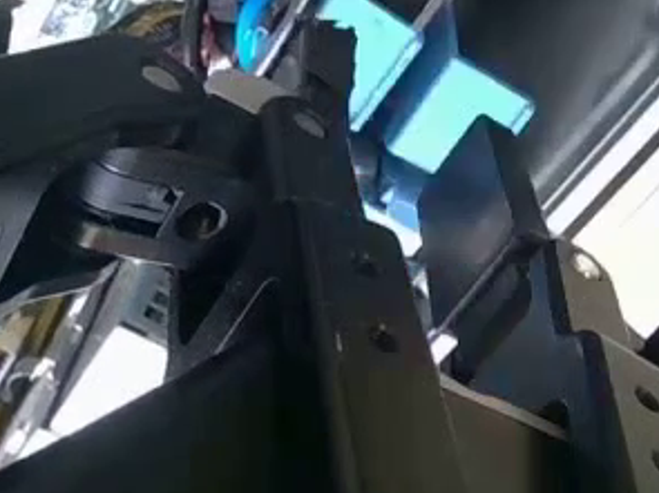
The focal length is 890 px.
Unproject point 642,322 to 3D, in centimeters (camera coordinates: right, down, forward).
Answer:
(14.8, 3.6, 41.8)

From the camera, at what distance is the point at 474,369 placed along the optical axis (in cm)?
12.0

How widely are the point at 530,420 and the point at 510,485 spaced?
0.010 meters

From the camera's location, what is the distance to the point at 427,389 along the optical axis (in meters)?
0.079

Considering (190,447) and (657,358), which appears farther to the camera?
(657,358)

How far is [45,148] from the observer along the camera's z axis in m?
0.087

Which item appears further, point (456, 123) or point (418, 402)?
point (456, 123)

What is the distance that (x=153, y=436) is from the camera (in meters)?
0.072

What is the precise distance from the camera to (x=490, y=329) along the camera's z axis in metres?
0.122

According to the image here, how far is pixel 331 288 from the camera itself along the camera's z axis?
8.5 cm

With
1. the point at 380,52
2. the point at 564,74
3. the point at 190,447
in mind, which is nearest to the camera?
the point at 190,447

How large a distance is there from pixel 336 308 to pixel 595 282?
0.047m

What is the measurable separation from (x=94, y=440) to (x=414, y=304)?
34 mm

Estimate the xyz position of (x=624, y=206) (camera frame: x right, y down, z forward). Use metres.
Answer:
(0.129, -0.018, 0.381)

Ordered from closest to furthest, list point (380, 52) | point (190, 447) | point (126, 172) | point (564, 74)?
point (190, 447) → point (126, 172) → point (380, 52) → point (564, 74)

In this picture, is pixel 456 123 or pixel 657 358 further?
pixel 456 123

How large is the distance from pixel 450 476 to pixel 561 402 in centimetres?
2.9

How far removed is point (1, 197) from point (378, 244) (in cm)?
3.8

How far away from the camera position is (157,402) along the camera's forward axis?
75 mm

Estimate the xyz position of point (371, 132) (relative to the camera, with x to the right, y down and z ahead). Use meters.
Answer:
(0.010, -0.026, 0.201)

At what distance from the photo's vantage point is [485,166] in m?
0.136

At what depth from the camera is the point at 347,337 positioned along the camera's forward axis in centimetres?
8.0

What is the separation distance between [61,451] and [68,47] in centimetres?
5.2
